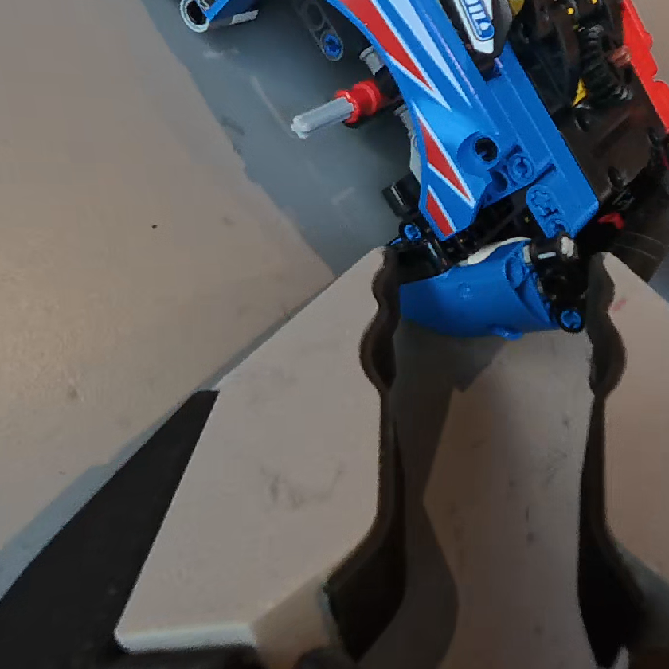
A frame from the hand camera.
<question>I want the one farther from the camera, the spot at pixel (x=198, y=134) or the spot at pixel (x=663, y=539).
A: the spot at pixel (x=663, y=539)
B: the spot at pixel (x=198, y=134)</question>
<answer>B: the spot at pixel (x=198, y=134)</answer>
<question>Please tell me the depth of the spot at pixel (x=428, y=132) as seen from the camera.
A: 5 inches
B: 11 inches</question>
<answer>A: 5 inches</answer>
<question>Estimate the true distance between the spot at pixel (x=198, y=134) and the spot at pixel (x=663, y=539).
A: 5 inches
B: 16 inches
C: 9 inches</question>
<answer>A: 5 inches</answer>
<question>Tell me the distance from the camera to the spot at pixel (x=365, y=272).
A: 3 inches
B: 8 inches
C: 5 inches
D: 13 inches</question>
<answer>C: 5 inches</answer>
